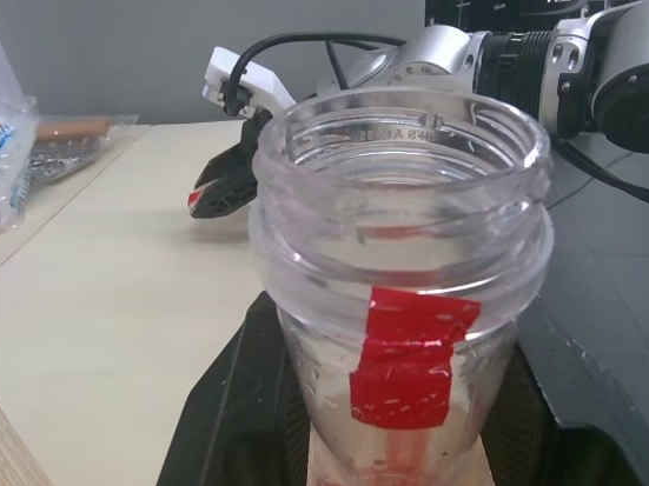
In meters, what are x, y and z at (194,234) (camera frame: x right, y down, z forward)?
(-0.113, -0.007, 0.409)

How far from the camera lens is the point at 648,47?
0.760ft

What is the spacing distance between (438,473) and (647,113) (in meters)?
0.254

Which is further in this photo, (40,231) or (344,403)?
(40,231)

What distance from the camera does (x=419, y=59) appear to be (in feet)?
0.941

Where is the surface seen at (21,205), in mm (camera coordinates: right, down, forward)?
(-307, -38, 479)

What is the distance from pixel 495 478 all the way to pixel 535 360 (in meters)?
0.022

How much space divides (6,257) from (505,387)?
0.446m

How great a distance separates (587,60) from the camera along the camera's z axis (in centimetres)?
25.4

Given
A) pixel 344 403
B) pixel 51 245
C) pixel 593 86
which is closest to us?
pixel 344 403

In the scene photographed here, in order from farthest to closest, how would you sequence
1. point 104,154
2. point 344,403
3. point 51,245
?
point 104,154
point 51,245
point 344,403

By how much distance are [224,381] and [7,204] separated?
1.566 feet

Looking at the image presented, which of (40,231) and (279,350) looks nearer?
(279,350)

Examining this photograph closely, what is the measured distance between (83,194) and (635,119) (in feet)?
1.609

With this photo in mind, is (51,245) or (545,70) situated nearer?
(545,70)

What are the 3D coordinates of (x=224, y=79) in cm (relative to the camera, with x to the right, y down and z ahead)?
(-6.9, -11.2, 32.1)

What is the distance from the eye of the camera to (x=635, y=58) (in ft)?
0.767

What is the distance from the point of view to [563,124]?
0.880 feet

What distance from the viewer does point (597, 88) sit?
9.90 inches

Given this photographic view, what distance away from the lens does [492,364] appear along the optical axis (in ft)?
0.202

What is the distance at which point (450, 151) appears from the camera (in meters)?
0.073

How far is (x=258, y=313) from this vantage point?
7.2cm

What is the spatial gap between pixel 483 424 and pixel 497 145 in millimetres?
42
